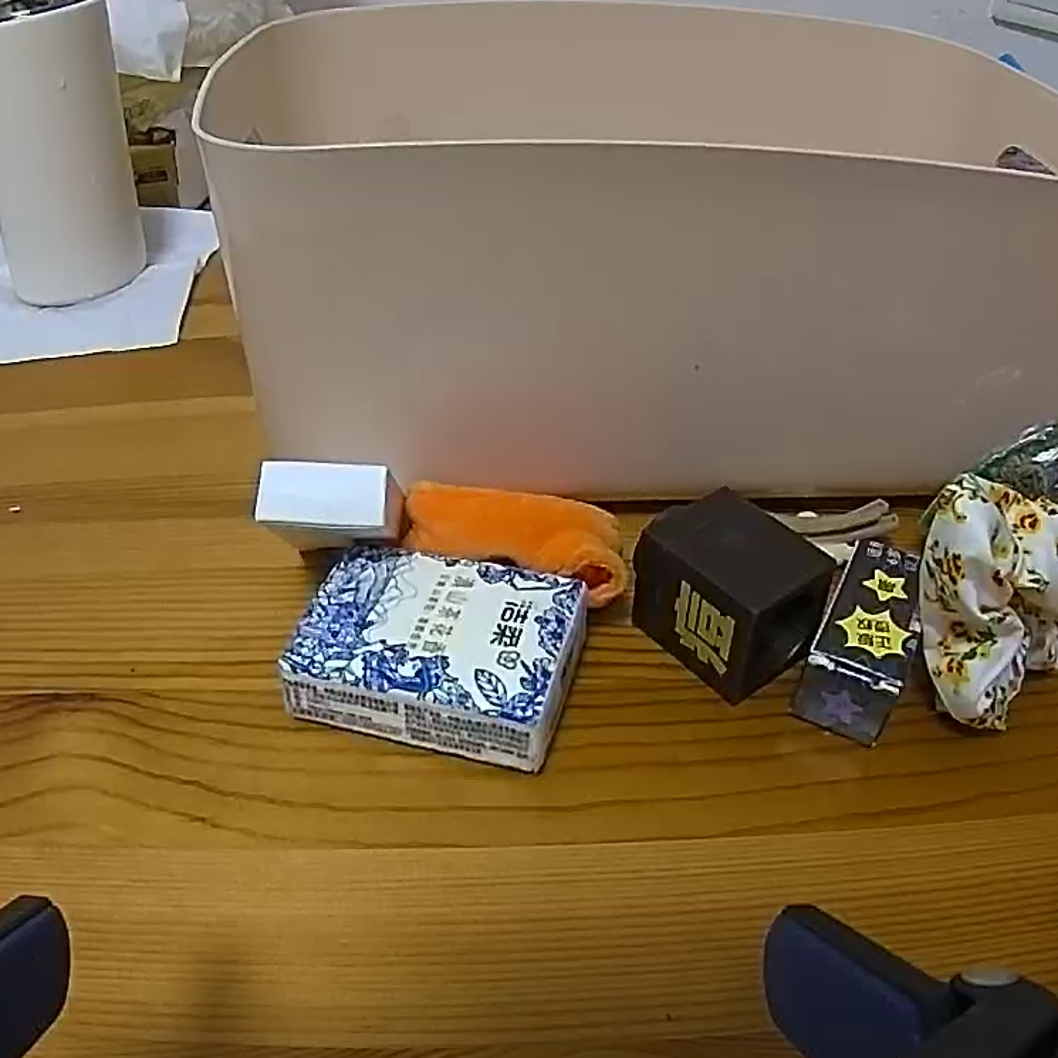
With respect to the dark brown cube at x=730, y=592, the white box at x=422, y=649 is positioned to the left in the frame.
For the orange cloth at x=548, y=534 to get to the dark brown cube at x=730, y=592, it must be dragged across the image to the right.
